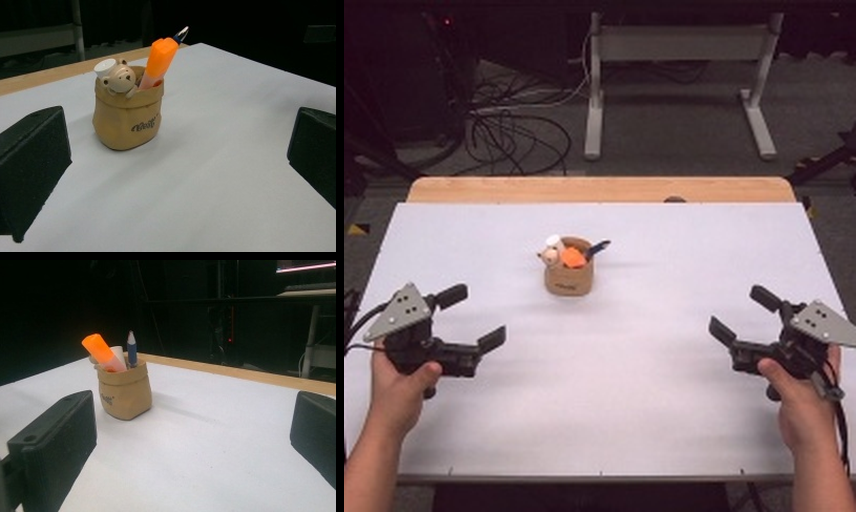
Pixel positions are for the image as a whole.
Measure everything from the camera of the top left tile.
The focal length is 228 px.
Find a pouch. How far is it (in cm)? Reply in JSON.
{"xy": [128, 120], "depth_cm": 24.8}
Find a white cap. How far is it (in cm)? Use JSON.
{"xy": [106, 66], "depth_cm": 23.4}
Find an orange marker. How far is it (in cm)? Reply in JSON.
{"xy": [159, 60], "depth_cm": 21.5}
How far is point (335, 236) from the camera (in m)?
0.208
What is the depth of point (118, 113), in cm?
24.4
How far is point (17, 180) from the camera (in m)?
0.061
